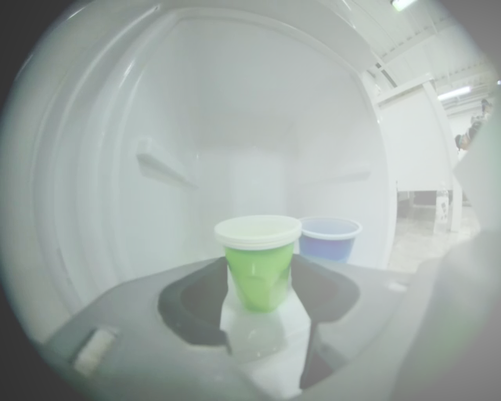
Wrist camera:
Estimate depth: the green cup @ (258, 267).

2.8 inches

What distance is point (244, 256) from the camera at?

2.7 inches

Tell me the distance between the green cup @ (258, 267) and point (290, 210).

6.6 inches

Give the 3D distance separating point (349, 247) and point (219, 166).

8.0 inches

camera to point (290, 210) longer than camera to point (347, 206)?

Yes

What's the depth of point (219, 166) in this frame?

7.2 inches

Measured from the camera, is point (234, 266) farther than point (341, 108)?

No

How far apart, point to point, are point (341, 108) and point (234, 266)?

9.7 inches

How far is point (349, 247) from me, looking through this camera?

3.7 inches

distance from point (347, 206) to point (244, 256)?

6.7 inches

